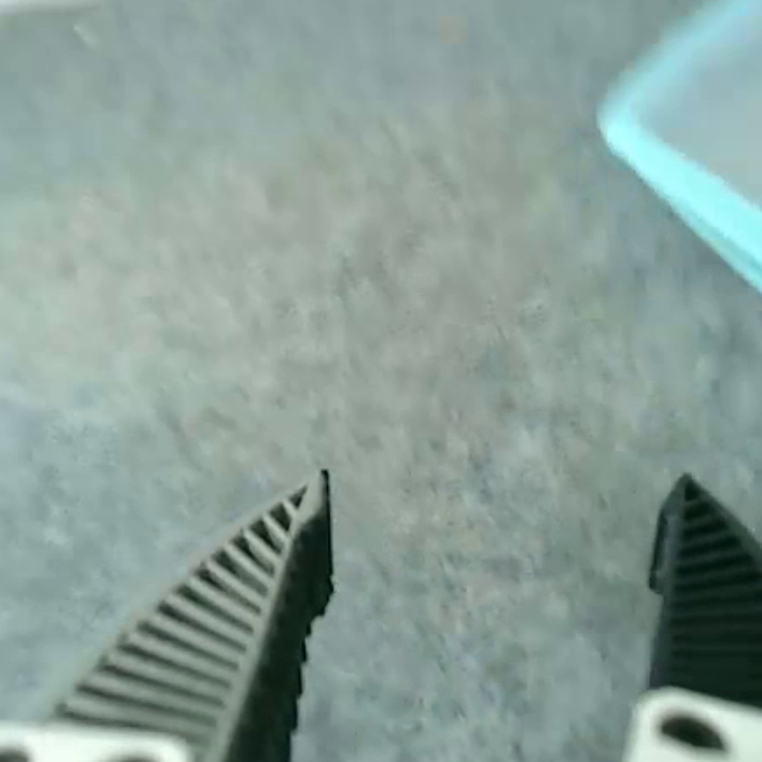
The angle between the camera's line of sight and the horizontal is 51°.
